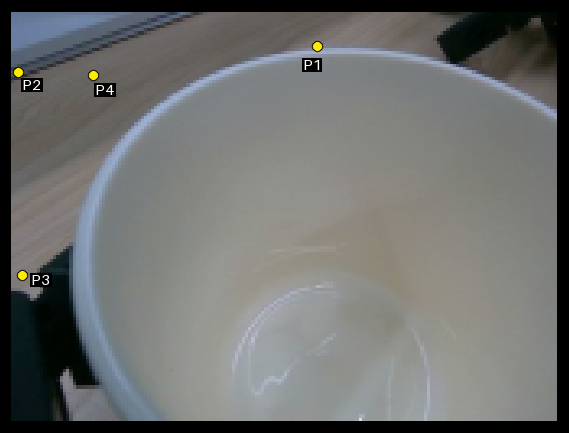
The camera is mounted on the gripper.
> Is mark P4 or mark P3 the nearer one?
mark P3
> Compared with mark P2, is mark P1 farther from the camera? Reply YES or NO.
YES
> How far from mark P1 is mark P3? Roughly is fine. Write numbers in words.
twenty-three centimetres
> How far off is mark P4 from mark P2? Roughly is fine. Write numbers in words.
four centimetres
